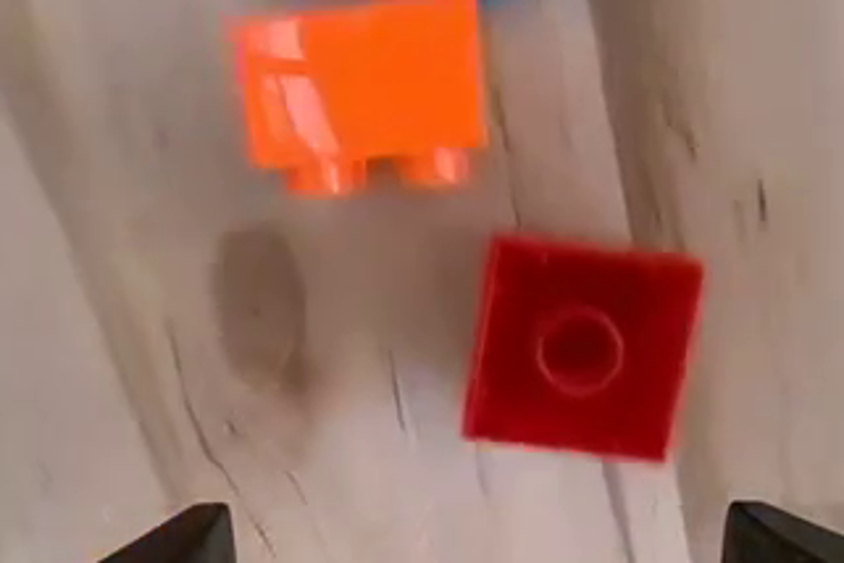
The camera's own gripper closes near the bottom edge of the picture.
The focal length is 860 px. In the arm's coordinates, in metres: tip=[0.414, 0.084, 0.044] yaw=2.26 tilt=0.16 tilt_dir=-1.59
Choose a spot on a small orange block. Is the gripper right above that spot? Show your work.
Small orange block: at (358, 72)
Where the gripper would land: (496, 428)
Gap right in the picture: about -0.019 m
Gap up in the picture: about 0.059 m
Picture right, in the arm's axes = (cos(yaw), sin(yaw)) = (cos(2.26), sin(2.26)) = (-0.636, 0.772)
Picture up, in the arm's axes = (-sin(yaw), cos(yaw)) = (-0.772, -0.636)
Move = gap right * picture right + gap up * picture up = -0.019 * (-0.636, 0.772) + 0.059 * (-0.772, -0.636) = (-0.033, -0.052) m
Goal = tip + move = (0.414, 0.084) + (-0.033, -0.052) = (0.381, 0.032) m
Length of the move = sqrt((-0.033)^2 + (-0.052)^2) = 0.062 m
Lined up (within 0.02 m)? 0.062 >= 0.02, so no
